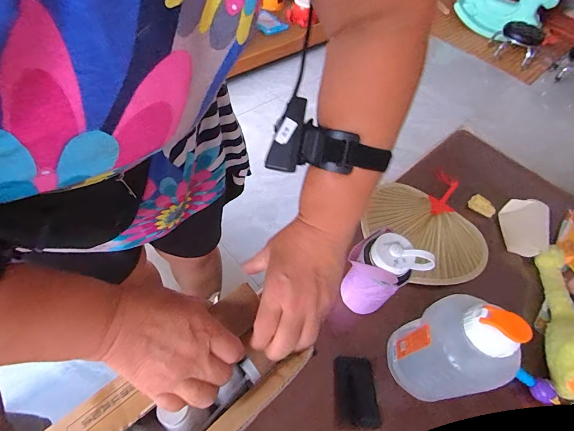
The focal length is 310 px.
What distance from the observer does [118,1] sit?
0.522 feet

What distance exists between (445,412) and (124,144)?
0.66 m

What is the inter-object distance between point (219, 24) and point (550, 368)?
0.75m

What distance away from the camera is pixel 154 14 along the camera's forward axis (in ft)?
0.56

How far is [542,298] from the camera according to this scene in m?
0.66

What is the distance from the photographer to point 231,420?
0.904ft

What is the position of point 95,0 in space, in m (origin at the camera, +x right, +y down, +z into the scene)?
(-0.095, -0.106, 0.155)

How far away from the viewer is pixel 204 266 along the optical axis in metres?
0.71

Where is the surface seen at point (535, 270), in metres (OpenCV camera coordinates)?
(0.553, 0.121, 0.699)

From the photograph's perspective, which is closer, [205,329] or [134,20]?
[134,20]

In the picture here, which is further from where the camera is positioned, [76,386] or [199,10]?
[76,386]

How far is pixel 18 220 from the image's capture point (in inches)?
9.89

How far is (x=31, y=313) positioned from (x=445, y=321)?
0.52 metres

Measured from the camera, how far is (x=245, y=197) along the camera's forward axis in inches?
52.12

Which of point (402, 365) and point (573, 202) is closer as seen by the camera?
point (402, 365)

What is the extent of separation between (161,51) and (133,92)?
32 millimetres

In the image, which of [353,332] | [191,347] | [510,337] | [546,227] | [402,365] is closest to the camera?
[191,347]

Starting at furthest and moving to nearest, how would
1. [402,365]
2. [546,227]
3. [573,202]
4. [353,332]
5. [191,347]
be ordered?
[573,202], [546,227], [353,332], [402,365], [191,347]

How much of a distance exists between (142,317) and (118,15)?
217 mm

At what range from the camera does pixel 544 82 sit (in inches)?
85.63

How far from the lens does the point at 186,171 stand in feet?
1.40

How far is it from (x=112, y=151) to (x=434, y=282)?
64.3cm

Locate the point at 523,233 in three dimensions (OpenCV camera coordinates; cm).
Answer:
(55.8, 4.2, 74.0)
